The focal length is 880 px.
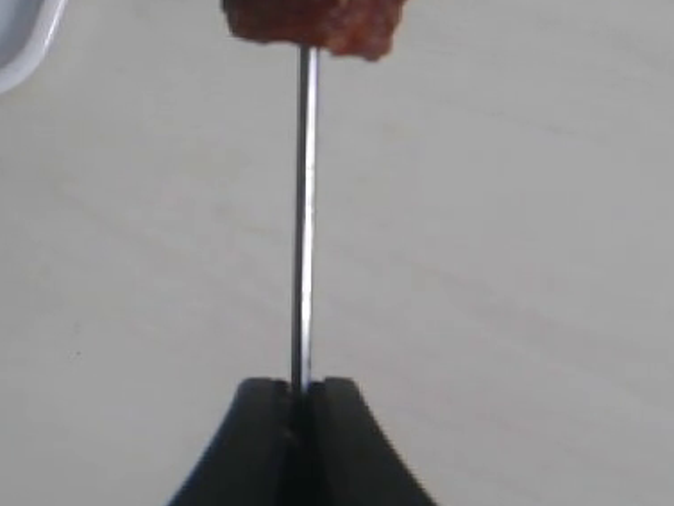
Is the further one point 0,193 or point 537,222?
point 0,193

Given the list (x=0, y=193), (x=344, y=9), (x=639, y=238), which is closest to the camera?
(x=344, y=9)

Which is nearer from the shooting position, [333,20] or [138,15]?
[333,20]

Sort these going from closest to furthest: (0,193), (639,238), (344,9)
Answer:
1. (344,9)
2. (639,238)
3. (0,193)

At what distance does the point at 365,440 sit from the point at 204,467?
18 millimetres

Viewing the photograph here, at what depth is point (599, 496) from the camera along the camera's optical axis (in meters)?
0.271

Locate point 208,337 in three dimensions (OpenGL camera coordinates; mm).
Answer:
(-42, -27, -285)

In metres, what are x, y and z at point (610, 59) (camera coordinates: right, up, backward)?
(0.082, 0.058, -0.266)

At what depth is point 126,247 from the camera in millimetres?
287

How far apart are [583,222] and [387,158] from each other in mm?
62

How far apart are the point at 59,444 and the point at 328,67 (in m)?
0.152

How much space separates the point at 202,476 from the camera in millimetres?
90

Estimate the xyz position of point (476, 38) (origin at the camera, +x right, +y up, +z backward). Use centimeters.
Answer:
(4.3, 6.6, -27.0)

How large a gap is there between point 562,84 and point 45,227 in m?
0.172

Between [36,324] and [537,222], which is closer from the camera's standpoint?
[537,222]

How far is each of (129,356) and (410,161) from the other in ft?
0.364

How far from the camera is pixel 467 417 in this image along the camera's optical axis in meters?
0.275

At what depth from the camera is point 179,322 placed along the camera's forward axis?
0.286 m

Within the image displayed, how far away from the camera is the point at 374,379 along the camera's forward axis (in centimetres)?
27.8

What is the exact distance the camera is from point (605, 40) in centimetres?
26.6

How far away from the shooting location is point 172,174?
0.931 ft

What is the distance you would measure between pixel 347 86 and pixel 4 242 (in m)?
0.126

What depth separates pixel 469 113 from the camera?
27.1 cm
